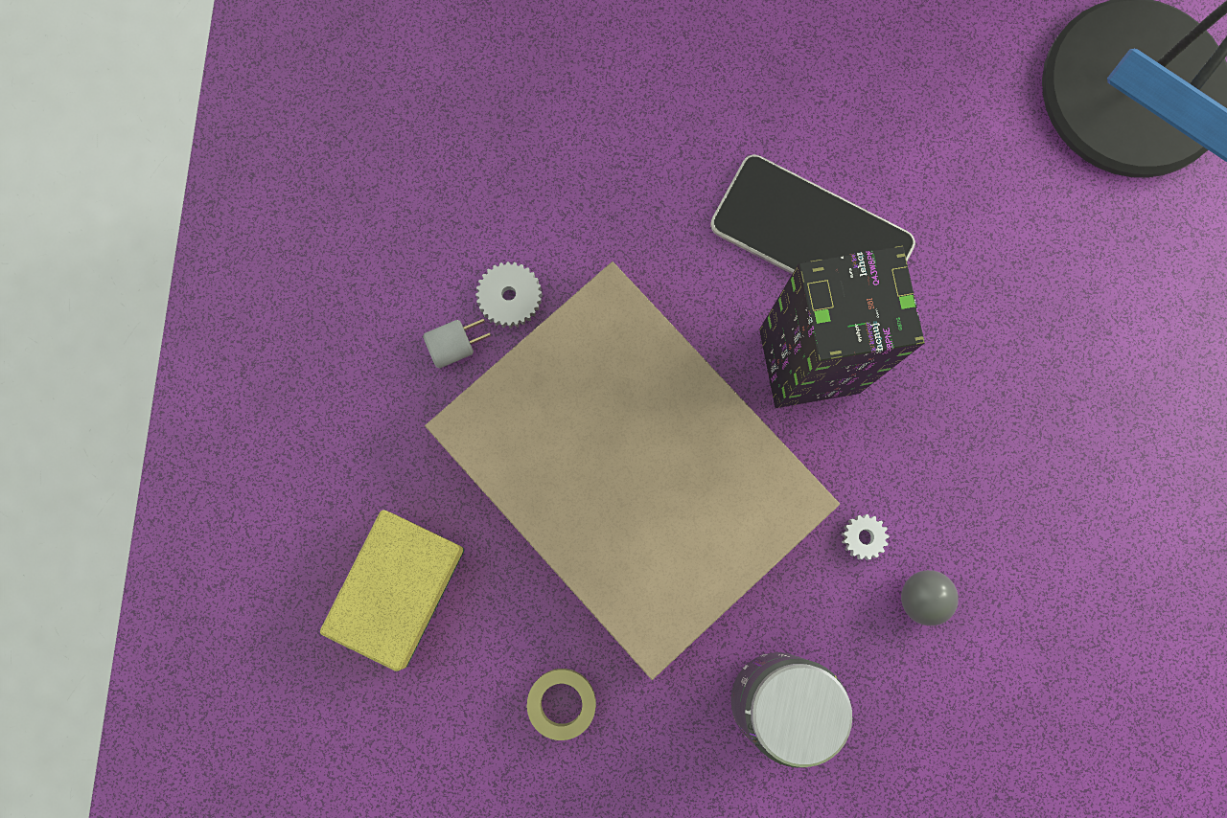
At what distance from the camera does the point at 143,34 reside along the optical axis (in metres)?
1.920

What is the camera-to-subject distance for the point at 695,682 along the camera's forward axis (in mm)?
910

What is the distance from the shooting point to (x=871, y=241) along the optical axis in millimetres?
959

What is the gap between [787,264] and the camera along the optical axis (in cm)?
95.5

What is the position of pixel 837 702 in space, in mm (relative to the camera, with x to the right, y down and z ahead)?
(153, 200, 795)

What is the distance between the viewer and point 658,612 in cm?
87.7

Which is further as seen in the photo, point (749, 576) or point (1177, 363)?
point (1177, 363)

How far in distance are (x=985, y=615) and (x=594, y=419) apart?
346 mm

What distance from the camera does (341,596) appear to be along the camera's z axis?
2.894 ft

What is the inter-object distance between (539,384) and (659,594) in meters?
0.185

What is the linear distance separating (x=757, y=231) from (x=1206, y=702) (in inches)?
20.17

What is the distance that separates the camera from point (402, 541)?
0.889m

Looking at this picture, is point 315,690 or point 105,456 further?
point 105,456

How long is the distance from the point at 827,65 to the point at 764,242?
16.9cm

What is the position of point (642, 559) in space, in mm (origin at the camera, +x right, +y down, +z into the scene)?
(22, 114, 883)

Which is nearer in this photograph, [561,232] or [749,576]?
[749,576]

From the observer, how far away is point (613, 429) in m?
0.899
